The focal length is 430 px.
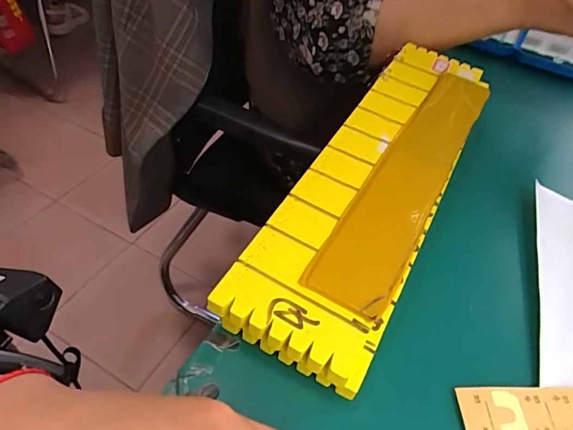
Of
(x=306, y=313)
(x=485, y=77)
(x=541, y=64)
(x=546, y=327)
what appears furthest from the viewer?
(x=541, y=64)

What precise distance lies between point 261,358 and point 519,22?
15.19 inches

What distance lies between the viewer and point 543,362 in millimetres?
239

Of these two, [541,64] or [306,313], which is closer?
[306,313]

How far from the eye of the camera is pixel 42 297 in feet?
0.753

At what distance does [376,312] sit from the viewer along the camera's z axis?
0.225 m

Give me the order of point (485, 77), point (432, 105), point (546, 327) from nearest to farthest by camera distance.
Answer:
point (546, 327)
point (432, 105)
point (485, 77)

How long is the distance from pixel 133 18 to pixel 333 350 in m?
0.510

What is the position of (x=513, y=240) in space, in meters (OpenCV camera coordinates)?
(0.159, 0.018, 0.299)

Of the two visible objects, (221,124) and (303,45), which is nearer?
(303,45)

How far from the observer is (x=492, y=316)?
0.260m

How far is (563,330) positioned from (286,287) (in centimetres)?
17.0

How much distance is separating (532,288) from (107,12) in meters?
0.578

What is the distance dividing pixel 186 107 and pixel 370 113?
317 millimetres

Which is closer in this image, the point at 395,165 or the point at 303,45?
the point at 395,165

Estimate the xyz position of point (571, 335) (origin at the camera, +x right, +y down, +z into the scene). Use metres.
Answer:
(0.169, 0.071, 0.254)

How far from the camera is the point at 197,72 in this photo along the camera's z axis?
1.906 feet

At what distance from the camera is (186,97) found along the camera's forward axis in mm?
579

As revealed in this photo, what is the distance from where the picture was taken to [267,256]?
24.6 cm

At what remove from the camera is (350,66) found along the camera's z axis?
0.489 m

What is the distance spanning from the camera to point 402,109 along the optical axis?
1.190 feet

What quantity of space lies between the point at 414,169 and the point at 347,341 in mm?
137

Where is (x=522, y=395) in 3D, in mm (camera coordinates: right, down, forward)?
(124, 95, 226)
